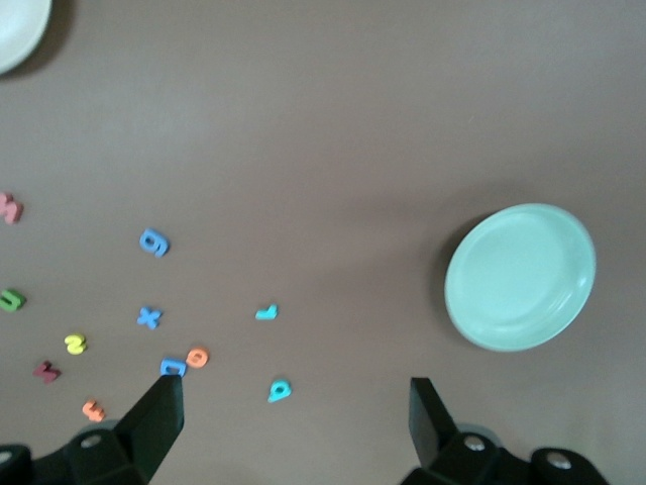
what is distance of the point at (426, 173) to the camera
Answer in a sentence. The depth of the point at (426, 173) is 18.9 inches.
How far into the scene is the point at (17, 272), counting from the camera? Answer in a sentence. The distance from the camera to the point at (17, 272) is 18.9 inches.
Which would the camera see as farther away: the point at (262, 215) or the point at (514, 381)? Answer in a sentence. Between the point at (262, 215) and the point at (514, 381), the object deeper in the scene is the point at (514, 381).
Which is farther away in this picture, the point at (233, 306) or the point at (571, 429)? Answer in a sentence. Of the point at (233, 306) and the point at (571, 429), the more distant from the viewpoint is the point at (571, 429).
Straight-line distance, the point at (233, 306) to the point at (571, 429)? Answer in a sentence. A straight line from the point at (233, 306) to the point at (571, 429) would be 21.6 inches long.
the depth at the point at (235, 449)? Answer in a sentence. The camera is separated from the point at (235, 449) by 22.3 inches.
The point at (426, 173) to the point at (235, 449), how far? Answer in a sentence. The point at (426, 173) and the point at (235, 449) are 18.6 inches apart.
